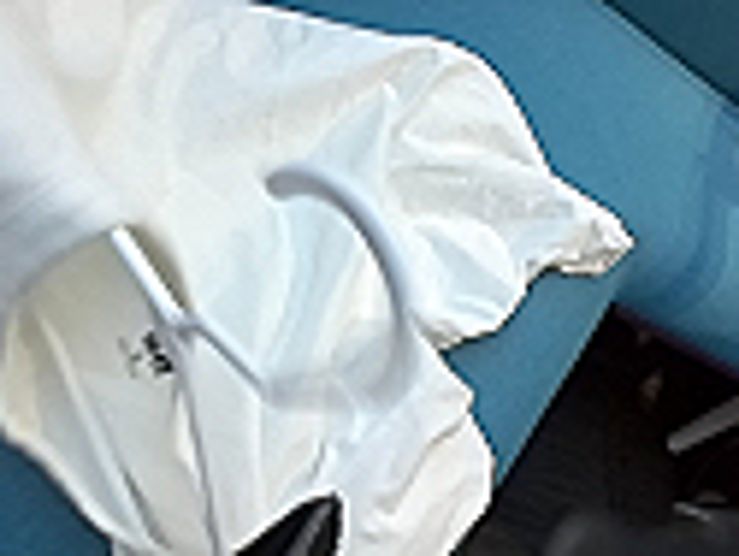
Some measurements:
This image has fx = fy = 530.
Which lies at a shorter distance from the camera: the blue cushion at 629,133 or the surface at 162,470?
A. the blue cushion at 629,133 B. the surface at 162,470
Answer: B
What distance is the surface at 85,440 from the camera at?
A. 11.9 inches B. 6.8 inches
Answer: A
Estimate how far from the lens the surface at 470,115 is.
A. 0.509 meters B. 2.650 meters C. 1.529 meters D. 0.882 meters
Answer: A
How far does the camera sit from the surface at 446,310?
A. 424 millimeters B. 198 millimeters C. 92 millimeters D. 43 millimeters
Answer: A
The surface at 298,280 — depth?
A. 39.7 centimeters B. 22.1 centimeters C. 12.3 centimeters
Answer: A
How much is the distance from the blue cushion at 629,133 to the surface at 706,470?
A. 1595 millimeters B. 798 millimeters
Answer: B
